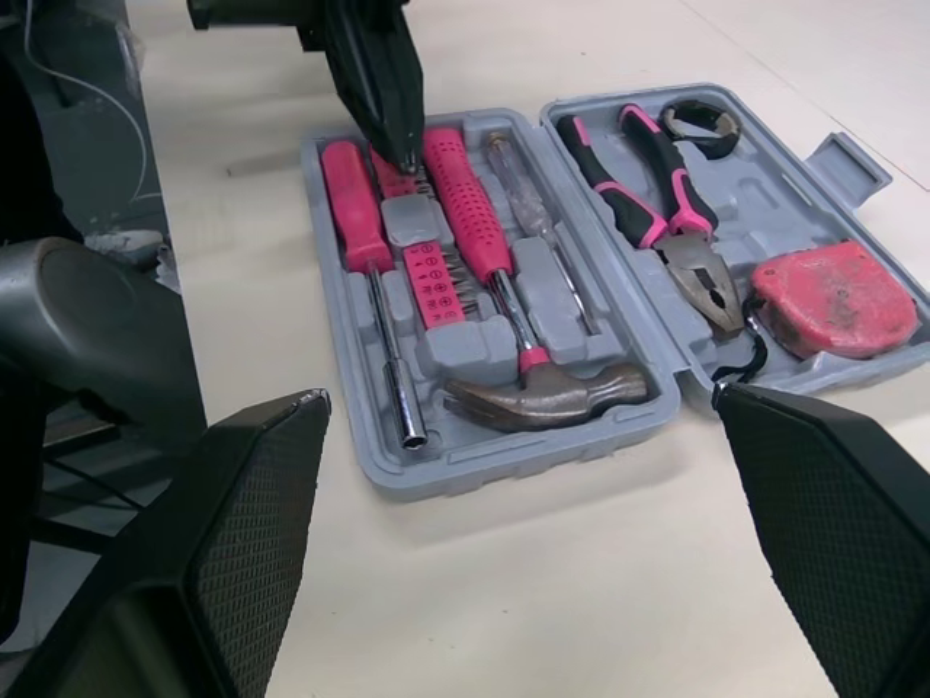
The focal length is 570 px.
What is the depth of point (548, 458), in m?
0.20
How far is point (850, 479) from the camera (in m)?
0.07
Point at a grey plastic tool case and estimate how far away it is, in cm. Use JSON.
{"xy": [779, 204], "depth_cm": 28.9}
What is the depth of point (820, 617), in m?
0.07
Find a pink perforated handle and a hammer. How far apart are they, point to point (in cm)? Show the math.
Pink perforated handle: pixel (470, 211), depth ~ 26.5 cm
Hammer: pixel (550, 399), depth ~ 21.1 cm
Difference across the image ~ 8.7 cm
Depth difference = 26.5 - 21.1 = 5.4 cm
Total distance = sqrt(difference across the image**2 + depth difference**2) = sqrt(8.7**2 + 5.4**2) = 10.2 cm
